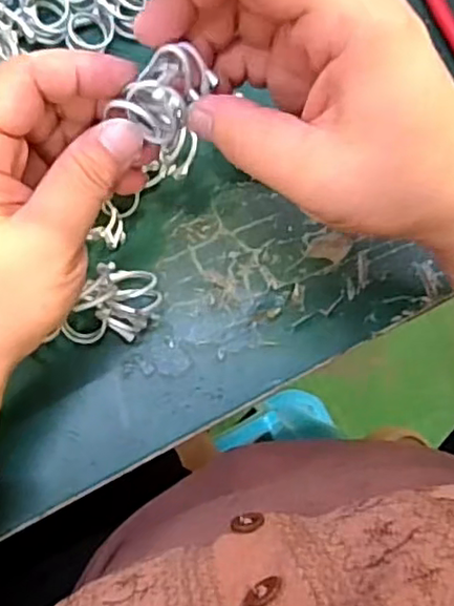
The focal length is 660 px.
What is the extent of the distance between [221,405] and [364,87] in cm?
16.7

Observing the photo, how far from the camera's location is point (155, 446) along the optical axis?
1.012 feet

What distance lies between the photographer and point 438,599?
176 mm

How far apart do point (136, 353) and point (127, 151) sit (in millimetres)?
109

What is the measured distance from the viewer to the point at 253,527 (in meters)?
0.23

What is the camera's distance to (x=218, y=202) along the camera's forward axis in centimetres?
33.2

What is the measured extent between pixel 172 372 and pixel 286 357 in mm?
55

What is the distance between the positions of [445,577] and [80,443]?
0.594ft

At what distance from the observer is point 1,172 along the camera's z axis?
0.22 metres

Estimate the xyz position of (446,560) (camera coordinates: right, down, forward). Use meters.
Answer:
(0.063, 0.074, 0.187)

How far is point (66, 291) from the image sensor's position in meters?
0.23

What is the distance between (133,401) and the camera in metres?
0.31

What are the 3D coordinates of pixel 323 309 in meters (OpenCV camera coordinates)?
(0.046, 0.004, 0.323)

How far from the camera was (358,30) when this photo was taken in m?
0.19

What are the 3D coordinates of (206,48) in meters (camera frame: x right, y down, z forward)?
(-0.008, -0.087, 0.233)

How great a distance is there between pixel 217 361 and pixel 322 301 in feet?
0.19

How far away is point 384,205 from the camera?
0.684ft
